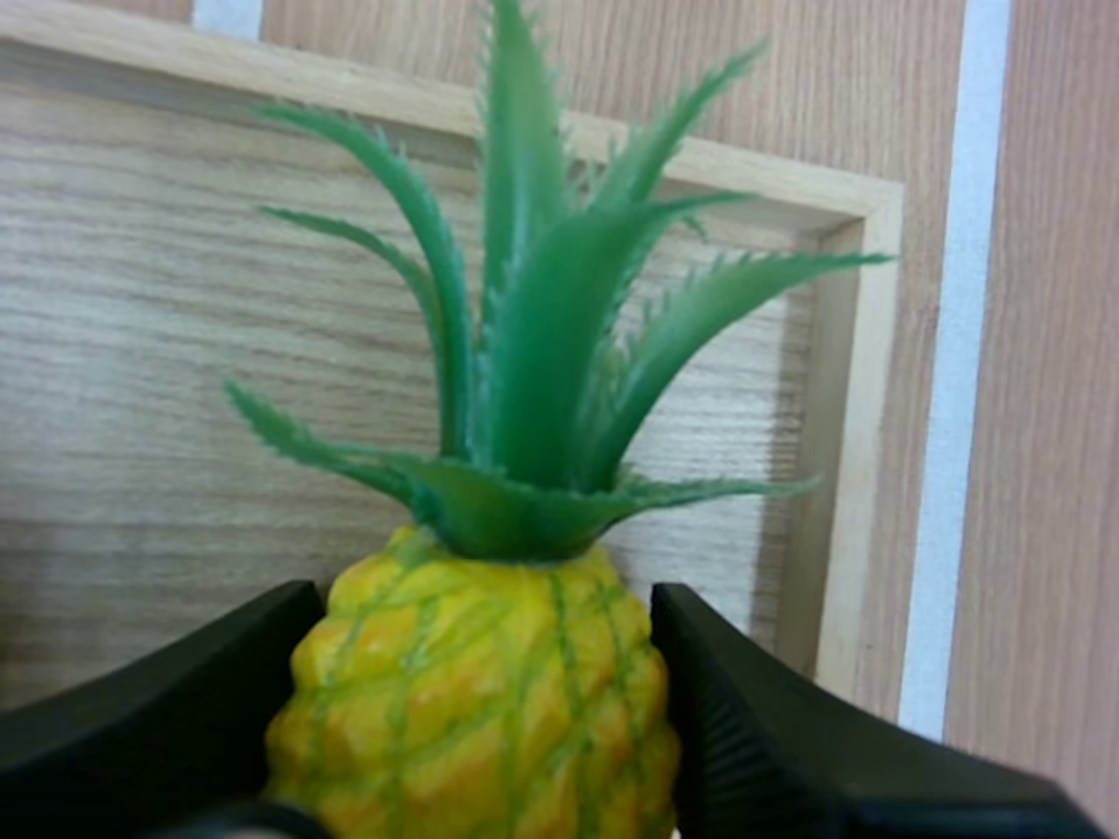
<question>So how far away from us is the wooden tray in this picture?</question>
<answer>about 12 cm</answer>
